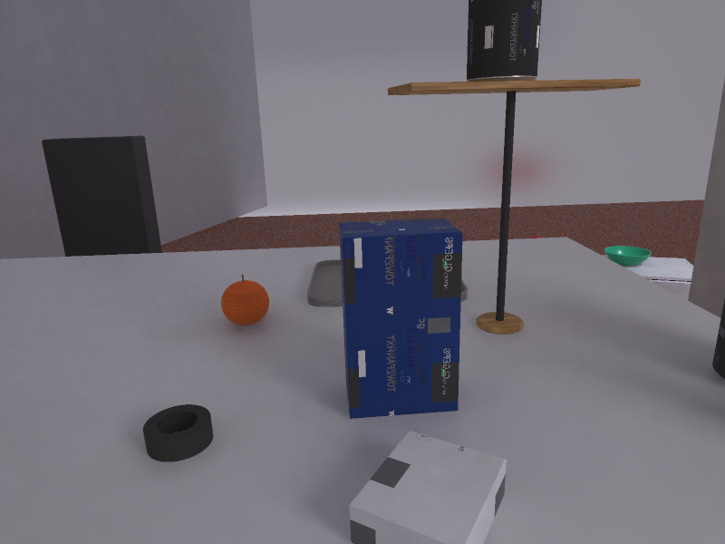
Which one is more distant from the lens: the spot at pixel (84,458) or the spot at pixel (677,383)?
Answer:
The spot at pixel (677,383).
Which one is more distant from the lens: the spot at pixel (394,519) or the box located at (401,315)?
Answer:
The box located at (401,315).
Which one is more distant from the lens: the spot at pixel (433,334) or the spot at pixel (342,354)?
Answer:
The spot at pixel (342,354).
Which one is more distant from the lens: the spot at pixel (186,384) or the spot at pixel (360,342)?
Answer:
The spot at pixel (186,384).
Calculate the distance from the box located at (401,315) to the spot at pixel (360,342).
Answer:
4.2 cm.
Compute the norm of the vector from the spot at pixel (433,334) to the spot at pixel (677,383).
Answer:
25.6 cm.
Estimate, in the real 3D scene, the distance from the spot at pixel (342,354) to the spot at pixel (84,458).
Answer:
26.6 cm.
